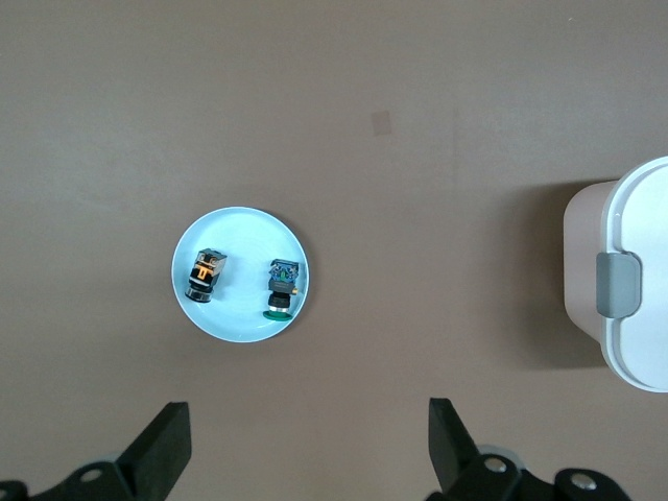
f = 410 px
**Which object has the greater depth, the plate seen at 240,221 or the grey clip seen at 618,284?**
The plate

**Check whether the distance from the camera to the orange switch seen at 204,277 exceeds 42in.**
No

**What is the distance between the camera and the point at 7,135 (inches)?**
About 21.4in

